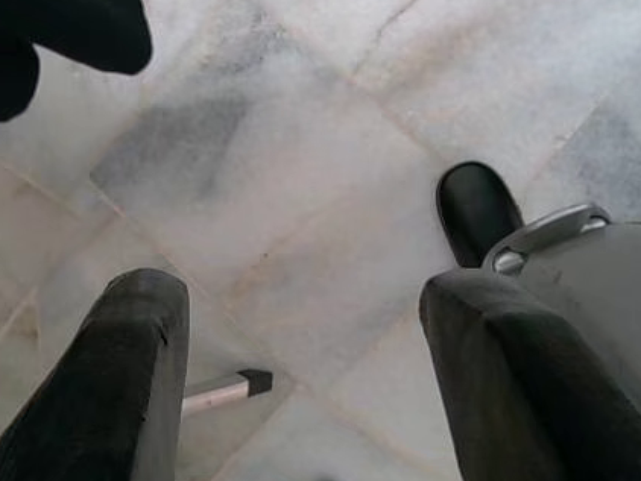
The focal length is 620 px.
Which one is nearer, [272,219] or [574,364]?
[574,364]

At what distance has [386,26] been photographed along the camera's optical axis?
61.3 centimetres

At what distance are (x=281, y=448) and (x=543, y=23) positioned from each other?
1.660ft

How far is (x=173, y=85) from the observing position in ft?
2.104

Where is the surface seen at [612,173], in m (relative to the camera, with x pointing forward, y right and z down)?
(0.615, 0.276, -0.063)

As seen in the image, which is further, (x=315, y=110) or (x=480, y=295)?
(x=315, y=110)

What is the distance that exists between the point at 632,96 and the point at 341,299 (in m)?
0.337

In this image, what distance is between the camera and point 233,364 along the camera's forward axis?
0.668 metres

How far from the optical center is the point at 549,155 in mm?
617

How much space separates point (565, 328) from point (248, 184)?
1.912 feet

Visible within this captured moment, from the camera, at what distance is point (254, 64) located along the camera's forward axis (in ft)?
2.068

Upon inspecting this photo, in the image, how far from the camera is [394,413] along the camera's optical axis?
0.656m

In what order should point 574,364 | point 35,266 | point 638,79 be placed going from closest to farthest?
point 574,364 → point 638,79 → point 35,266

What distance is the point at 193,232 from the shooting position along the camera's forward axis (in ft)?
2.154

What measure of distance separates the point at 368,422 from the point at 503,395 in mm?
617

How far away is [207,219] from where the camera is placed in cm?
65.4

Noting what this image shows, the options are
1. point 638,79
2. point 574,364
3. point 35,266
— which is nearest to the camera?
point 574,364

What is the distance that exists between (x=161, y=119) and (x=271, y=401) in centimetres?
32.7

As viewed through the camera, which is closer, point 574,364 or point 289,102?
point 574,364

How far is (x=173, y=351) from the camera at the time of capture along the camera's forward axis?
0.077m

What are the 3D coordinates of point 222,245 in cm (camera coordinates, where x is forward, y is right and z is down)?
(65.5, -10.6, 0.5)

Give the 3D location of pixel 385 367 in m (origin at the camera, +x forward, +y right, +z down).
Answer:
(0.652, 0.066, 0.134)

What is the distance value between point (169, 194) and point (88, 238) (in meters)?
0.108
